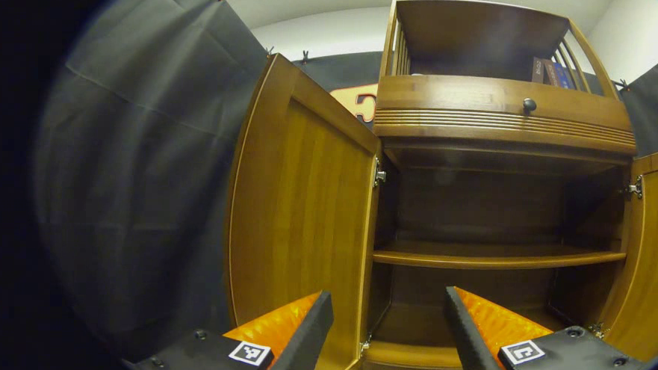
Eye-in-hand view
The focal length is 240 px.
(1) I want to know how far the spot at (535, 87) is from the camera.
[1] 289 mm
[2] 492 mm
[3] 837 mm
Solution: 1
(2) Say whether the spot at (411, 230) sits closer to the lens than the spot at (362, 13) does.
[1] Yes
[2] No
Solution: 1
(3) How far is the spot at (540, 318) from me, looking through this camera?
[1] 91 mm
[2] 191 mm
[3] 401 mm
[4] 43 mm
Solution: 3
